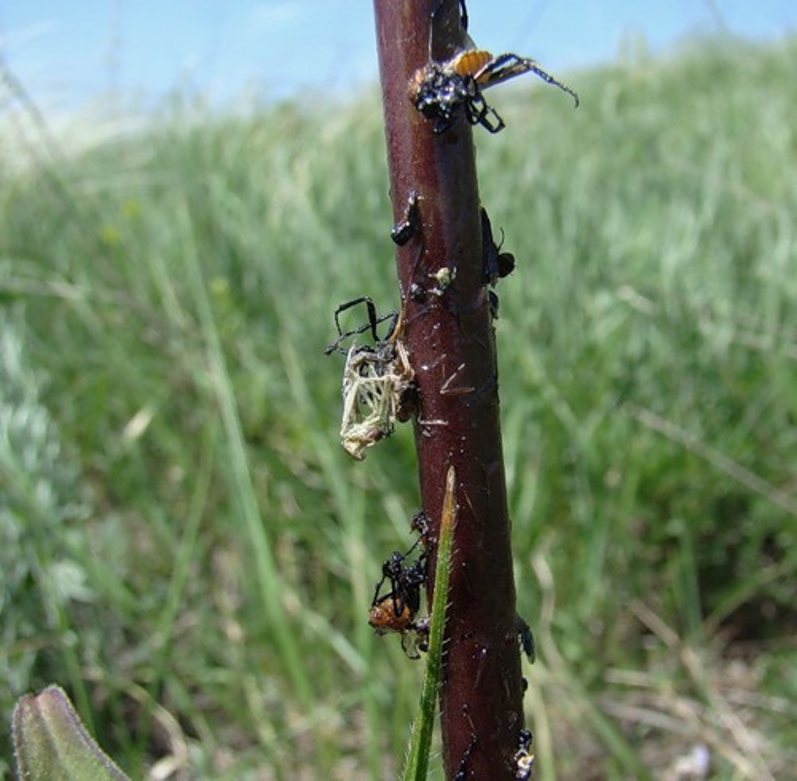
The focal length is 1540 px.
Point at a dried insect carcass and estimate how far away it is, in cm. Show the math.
Position in the image: (373, 381)
Opposite edges: (361, 459), (372, 302)
Apparent size = sqrt((372 - 361)**2 + (459 - 302)**2) = 157 px
Physical size ~ 1.5 cm
Depth = focal length * physical size / apparent size = 1540 * 1.5 / 157 = 14.7 cm
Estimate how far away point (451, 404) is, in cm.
14.0
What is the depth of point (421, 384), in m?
0.141
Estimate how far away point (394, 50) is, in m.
0.137
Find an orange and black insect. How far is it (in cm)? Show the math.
Position in the image: (402, 601)
Opposite edges: (400, 553), (410, 657)
Apparent size = sqrt((410 - 400)**2 + (657 - 553)**2) = 104 px
Physical size ~ 1.1 cm
Depth = focal length * physical size / apparent size = 1540 * 1.1 / 104 = 16.3 cm
